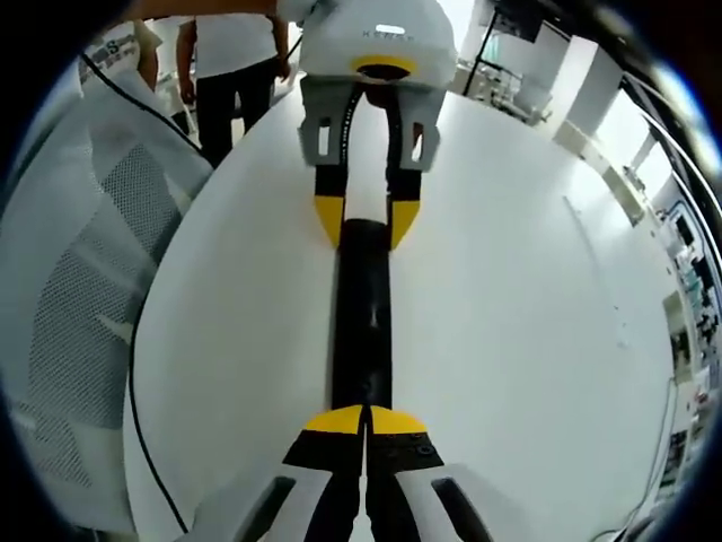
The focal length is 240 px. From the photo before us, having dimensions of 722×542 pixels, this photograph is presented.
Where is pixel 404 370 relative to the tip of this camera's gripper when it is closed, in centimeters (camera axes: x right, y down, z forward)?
(1.8, 0.0, 3.0)

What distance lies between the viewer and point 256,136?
274 mm

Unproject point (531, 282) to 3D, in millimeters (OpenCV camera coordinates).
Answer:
(179, -8, 205)

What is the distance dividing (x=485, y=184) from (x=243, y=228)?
30.0cm

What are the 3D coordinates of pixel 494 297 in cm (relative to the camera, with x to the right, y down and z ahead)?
(11.9, 0.6, 19.2)

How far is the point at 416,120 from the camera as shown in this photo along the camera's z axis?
4.83 inches

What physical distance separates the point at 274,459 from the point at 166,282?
0.574ft

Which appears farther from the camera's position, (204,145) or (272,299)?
(204,145)

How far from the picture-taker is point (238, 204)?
8.25 inches

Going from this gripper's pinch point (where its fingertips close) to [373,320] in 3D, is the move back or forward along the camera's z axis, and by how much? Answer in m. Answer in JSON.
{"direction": "forward", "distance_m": 0.026}

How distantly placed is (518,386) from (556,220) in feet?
0.91

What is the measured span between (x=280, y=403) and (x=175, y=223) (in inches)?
9.21

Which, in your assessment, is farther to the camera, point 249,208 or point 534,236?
point 534,236

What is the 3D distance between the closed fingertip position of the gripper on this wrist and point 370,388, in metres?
0.008

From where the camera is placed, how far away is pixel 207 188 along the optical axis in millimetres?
219

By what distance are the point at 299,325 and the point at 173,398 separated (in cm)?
12.1

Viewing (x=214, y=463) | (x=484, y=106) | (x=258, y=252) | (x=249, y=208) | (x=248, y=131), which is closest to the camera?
(x=214, y=463)

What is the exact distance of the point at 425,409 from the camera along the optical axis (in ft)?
0.48

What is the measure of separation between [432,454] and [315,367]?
0.351 feet

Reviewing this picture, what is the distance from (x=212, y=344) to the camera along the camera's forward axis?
149 mm

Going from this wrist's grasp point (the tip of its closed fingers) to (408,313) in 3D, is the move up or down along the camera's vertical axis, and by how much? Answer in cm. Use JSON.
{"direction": "up", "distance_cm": 3.8}

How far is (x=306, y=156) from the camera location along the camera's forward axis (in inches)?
5.42

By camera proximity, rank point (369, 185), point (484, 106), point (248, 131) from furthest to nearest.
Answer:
point (484, 106) > point (248, 131) > point (369, 185)

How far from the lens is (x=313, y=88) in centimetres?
10.6

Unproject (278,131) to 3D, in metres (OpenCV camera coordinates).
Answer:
(-0.125, -0.236, 0.281)

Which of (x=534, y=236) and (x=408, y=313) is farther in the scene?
(x=534, y=236)

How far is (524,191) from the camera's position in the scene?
28.4cm
